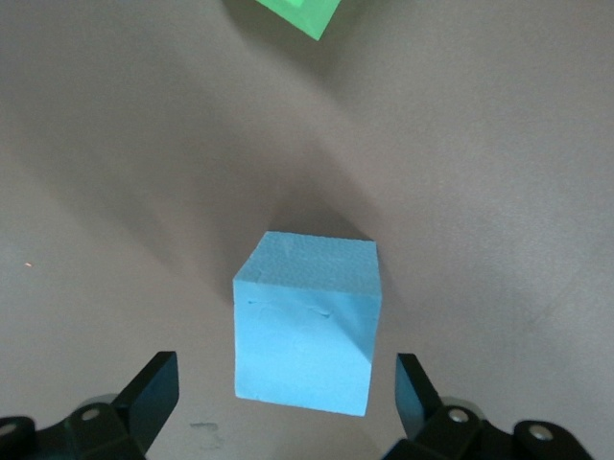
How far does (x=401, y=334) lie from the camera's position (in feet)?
0.70

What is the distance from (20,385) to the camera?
0.884ft

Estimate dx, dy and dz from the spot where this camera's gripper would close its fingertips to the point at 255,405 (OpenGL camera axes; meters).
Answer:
(-0.026, -0.052, -0.082)

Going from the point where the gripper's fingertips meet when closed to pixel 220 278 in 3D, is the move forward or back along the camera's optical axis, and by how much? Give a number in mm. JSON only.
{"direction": "forward", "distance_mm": 53}

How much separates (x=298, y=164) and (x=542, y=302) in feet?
0.49

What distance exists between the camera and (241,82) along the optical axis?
0.588 feet

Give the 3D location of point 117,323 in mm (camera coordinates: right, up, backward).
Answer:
(-124, -58, -238)

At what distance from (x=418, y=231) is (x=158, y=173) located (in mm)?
142

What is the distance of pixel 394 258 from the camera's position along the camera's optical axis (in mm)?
199

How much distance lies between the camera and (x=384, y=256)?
7.87 inches

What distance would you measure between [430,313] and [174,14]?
0.20m

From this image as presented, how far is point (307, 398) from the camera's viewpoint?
0.16 m

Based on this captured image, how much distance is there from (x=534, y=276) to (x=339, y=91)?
0.14 metres

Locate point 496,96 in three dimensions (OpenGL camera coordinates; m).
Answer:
(0.085, 0.063, -0.167)

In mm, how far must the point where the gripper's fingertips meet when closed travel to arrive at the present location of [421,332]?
89

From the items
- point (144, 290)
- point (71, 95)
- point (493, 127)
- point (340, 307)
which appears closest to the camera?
point (340, 307)

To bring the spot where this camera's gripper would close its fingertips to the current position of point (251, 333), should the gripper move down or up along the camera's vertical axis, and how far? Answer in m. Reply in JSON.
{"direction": "up", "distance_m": 0.021}

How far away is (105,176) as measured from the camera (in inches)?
8.09

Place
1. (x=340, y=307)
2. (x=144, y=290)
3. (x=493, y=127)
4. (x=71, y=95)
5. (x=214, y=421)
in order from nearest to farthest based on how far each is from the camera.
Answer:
(x=340, y=307), (x=493, y=127), (x=71, y=95), (x=144, y=290), (x=214, y=421)

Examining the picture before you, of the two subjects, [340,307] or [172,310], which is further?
[172,310]

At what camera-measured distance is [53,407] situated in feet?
0.90

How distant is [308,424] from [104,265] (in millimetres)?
165

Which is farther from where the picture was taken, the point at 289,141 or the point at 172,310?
the point at 172,310

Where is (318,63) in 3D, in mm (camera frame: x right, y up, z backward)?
(4, 79, -172)

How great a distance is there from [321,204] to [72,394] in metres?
0.23

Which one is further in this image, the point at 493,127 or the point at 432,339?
the point at 432,339

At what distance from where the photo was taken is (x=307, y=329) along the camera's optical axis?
5.89 inches
